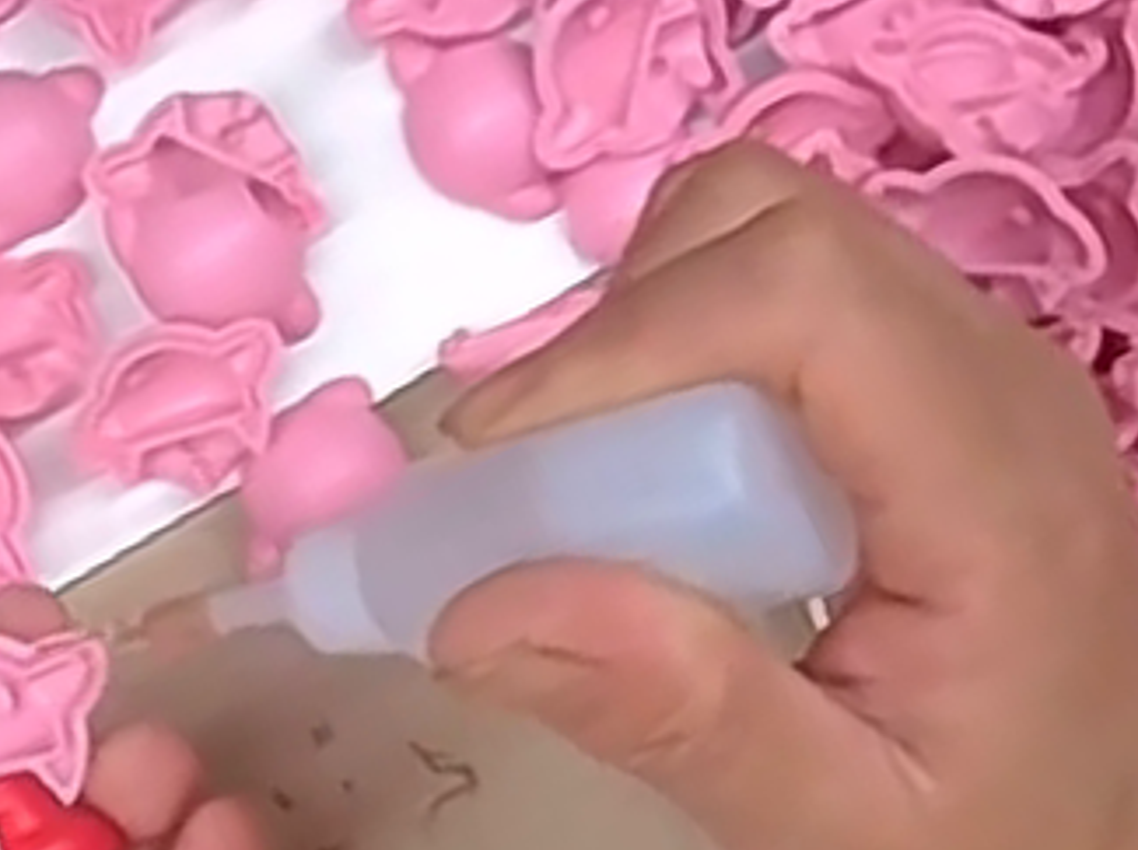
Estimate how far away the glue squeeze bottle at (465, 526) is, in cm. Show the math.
Edges: (179, 627), (857, 544)
Actual size ≈ 7.5 cm
Size in pixels = √((857 - 179)² + (627 - 544)²) = 683 px
Focal length ≈ 2100 px
Distance = focal length · actual size / size in pixels = 2100 · 7.5 / 683 = 23.1 cm
